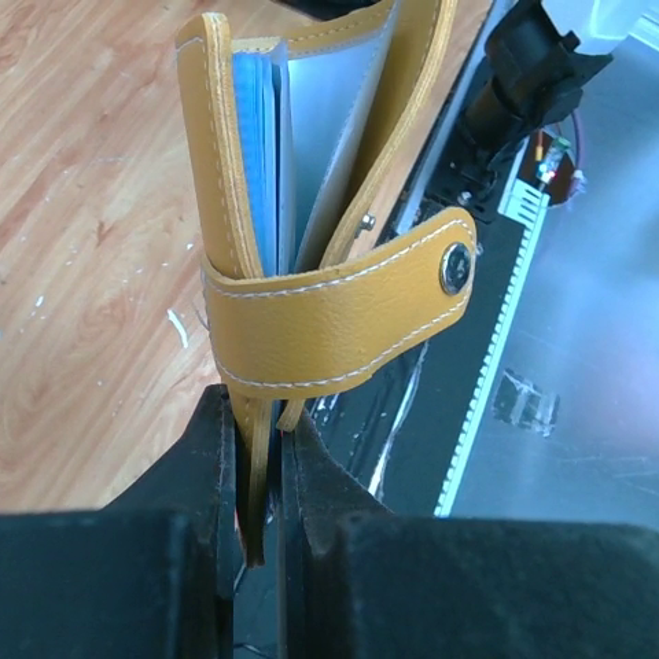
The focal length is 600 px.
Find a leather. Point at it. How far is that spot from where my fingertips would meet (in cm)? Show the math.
Where the fingertips would meet: at (263, 409), depth ≈ 14.9 cm
Leather: at (309, 328), depth ≈ 9.5 cm
Forward = object depth − fingertip depth = 9.5 − 14.9 = -5.4 cm
Right of the fingertips ≈ 0.8 cm
Down from the fingertips ≈ -2.0 cm
Straight-line distance = √(forward² + right² + down²) = √((-5.4)² + 0.8² + (-2.0)²) = 5.8 cm
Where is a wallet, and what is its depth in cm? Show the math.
Position in the image: (305, 99)
Edges: (205, 291), (473, 266)
Apparent span = √((473 − 205)² + (291 − 266)²) = 269 px
Physical span ≈ 4.8 cm
Distance = focal length × physical span / apparent span = 600 × 4.8 / 269 = 10.7 cm
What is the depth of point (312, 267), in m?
0.106
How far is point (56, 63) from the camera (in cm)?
51.8
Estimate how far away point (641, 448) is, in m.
0.519
